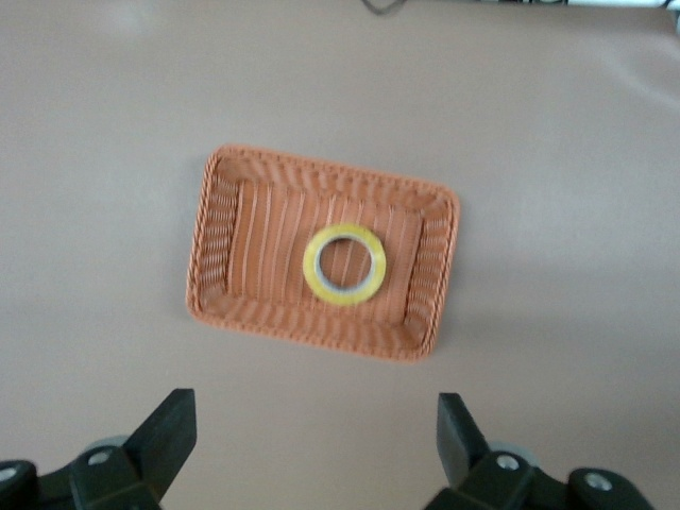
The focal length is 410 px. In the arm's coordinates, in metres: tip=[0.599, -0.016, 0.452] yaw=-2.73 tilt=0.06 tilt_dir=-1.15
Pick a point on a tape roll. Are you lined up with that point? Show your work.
Tape roll: pixel (343, 296)
Going straight down, the gripper lands at: (337, 294)
Offset right in the picture ~ 0.009 m
Offset up in the picture ~ -0.004 m
Picture right, in the arm's axes = (cos(yaw), sin(yaw)) = (cos(-2.73), sin(-2.73)) = (-0.916, -0.400)
Picture up, in the arm's axes = (-sin(yaw), cos(yaw)) = (0.400, -0.916)
Move = offset right * picture right + offset up * picture up = 0.009 * (-0.916, -0.400) + (-0.004) * (0.400, -0.916) = (-0.010, 0.000) m
Target = tip + move = (0.599, -0.016) + (-0.010, 0.000) = (0.589, -0.016) m
Distance to move = sqrt((-0.010)**2 + 0.000**2) = 0.010 m
Lined up (within 0.02 m)? 0.010 < 0.02, so yes
